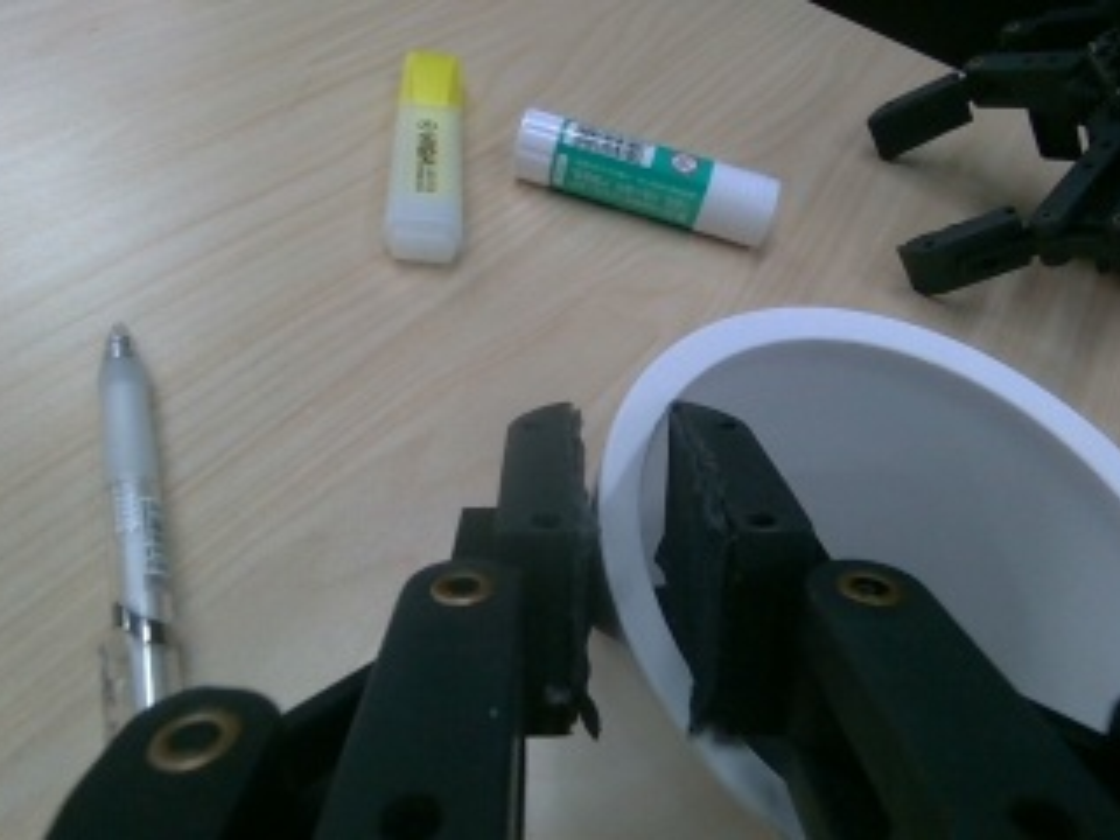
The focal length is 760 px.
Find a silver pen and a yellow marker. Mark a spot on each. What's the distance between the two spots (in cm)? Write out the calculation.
Silver pen: at (138, 652), depth ~ 15.5 cm
Yellow marker: at (421, 211), depth ~ 24.9 cm
Gap in the image plane ~ 12.4 cm
Depth gap = 24.9 - 15.5 = 9.4 cm
Total distance = sqrt(gap in the image plane**2 + depth gap**2) = sqrt(12.4**2 + 9.4**2) = 15.6 cm
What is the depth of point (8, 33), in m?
0.295
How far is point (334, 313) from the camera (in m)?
0.234
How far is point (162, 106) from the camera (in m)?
0.283
